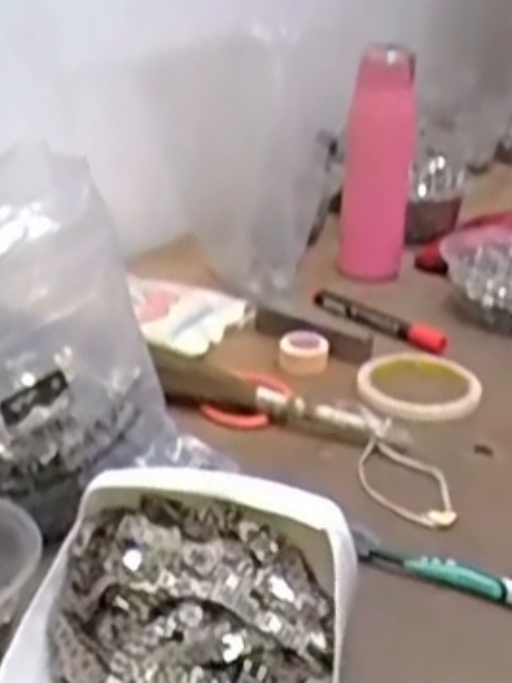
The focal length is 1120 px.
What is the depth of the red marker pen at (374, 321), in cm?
98.6
